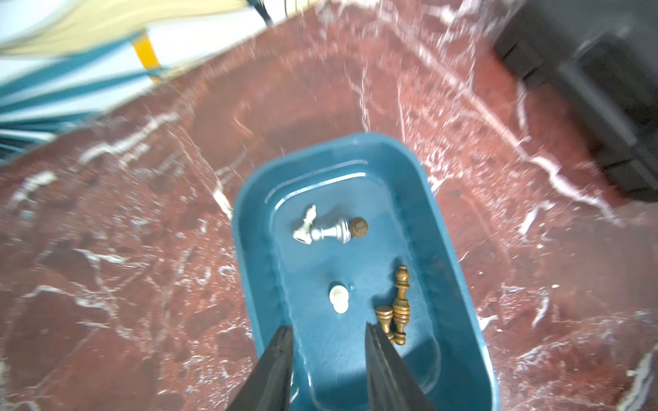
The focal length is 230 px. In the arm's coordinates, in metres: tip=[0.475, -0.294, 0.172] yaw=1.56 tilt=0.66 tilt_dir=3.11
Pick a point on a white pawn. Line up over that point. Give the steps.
White pawn: at (338, 297)
Spot straight below the gripper: (326, 284)
Offset right in the picture: about 0.011 m
Offset up in the picture: about -0.010 m
Picture right, in the arm's axes = (cos(yaw), sin(yaw)) = (cos(1.56), sin(1.56)) = (0.011, 1.000)
Picture up, in the arm's axes = (-sin(yaw), cos(yaw)) = (-1.000, 0.011)
Move = offset right * picture right + offset up * picture up = 0.011 * (0.011, 1.000) + (-0.010) * (-1.000, 0.011) = (0.010, 0.011) m
Goal = tip + move = (0.475, -0.294) + (0.010, 0.011) = (0.485, -0.283) m
Length of the move = sqrt(0.010^2 + 0.011^2) = 0.015 m
Lined up already (within 0.02 m)? 0.015 < 0.02, so yes
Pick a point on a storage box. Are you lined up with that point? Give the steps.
Storage box: at (256, 248)
Spot straight below the gripper: (326, 284)
Offset right in the picture: about -0.064 m
Offset up in the picture: about 0.033 m
Picture right, in the arm's axes = (cos(yaw), sin(yaw)) = (cos(1.56), sin(1.56)) = (0.011, 1.000)
Picture up, in the arm's axes = (-sin(yaw), cos(yaw)) = (-1.000, 0.011)
Move = offset right * picture right + offset up * picture up = -0.064 * (0.011, 1.000) + 0.033 * (-1.000, 0.011) = (-0.034, -0.064) m
Goal = tip + move = (0.475, -0.294) + (-0.034, -0.064) = (0.441, -0.358) m
Length of the move = sqrt((-0.034)^2 + (-0.064)^2) = 0.072 m
Lined up (within 0.02 m)? 0.072 >= 0.02, so no
